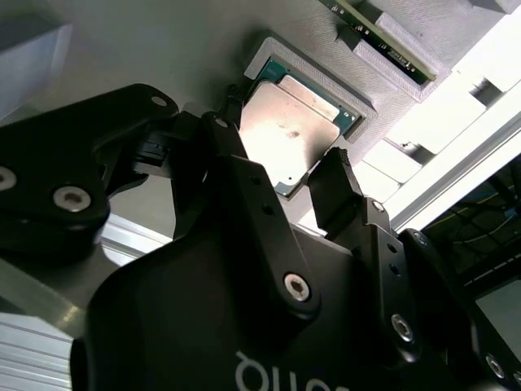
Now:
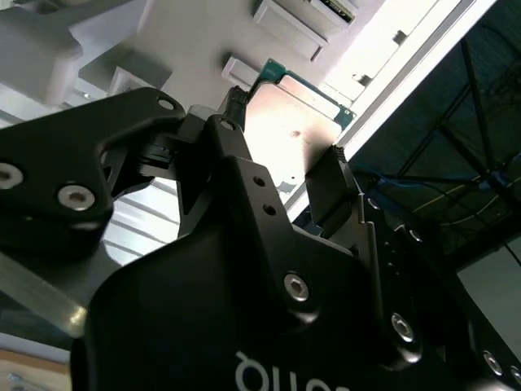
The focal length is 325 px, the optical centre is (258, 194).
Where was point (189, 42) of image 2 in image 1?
hidden
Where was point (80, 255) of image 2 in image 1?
on the gripper
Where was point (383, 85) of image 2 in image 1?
[453, 163]
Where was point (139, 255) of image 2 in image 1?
hidden
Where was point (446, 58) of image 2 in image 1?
hidden
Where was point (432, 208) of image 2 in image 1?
[444, 228]
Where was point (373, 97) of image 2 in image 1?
[434, 178]
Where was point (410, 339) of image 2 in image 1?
on the gripper
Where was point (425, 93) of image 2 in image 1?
hidden
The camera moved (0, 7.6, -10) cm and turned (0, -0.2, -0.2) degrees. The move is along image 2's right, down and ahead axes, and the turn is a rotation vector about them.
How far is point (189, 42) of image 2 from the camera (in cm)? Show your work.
Same point in image 1: hidden, so can't triangulate
Estimated depth ≈ 24.9 cm
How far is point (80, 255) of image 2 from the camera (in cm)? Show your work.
Same point in image 1: it moves with the camera, so can't triangulate
Estimated depth ≈ 6.5 cm
